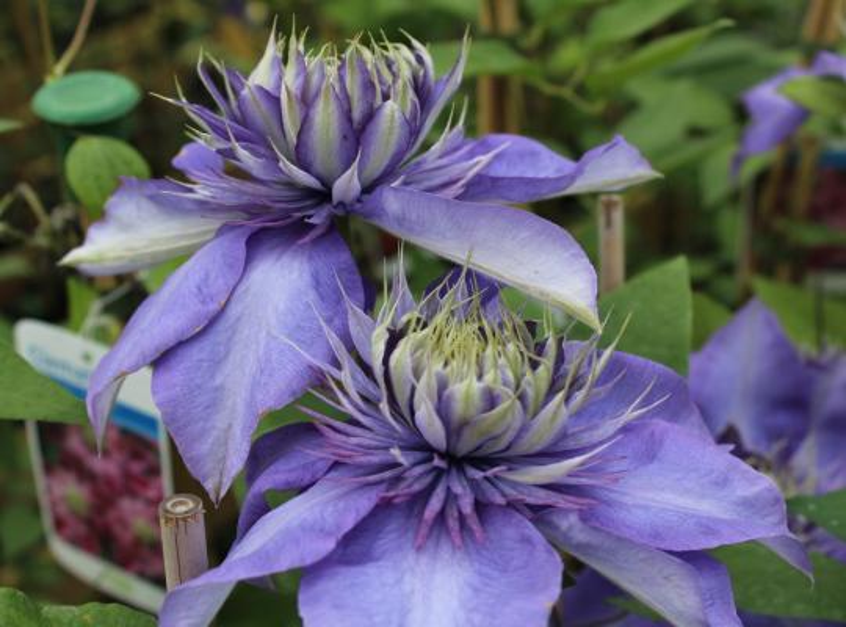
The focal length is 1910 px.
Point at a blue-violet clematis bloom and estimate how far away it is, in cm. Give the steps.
Position in the image: (295, 242)
Opposite edges: (88, 392), (619, 138)
Size in pixels = √((619 − 88)² + (392 − 138)²) = 589 px
True size ≈ 12.3 cm
Distance = focal length × true size / size in pixels = 1910 × 12.3 / 589 = 39.9 cm
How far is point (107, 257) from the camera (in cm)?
41.6
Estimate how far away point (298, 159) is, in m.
0.399
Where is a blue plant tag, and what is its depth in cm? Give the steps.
Position in the image: (105, 480)
Opposite edges: (58, 326), (137, 605)
Size in pixels = √((137 − 58)² + (605 − 326)²) = 290 px
True size ≈ 7.8 cm
Distance = focal length × true size / size in pixels = 1910 × 7.8 / 290 = 51.4 cm
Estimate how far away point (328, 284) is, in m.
0.393
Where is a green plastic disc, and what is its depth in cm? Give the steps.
Position in the image: (85, 99)
Opposite edges: (33, 104), (140, 93)
Size in pixels = √((140 − 33)² + (104 − 93)²) = 108 px
True size ≈ 2.8 cm
Distance = focal length × true size / size in pixels = 1910 × 2.8 / 108 = 49.5 cm
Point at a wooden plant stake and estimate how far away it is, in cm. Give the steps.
Position in the image: (611, 242)
Opposite edges: (611, 195), (611, 289)
Size in pixels = 289 − 195 = 94 px
True size ≈ 2.3 cm
Distance = focal length × true size / size in pixels = 1910 × 2.3 / 94 = 46.7 cm
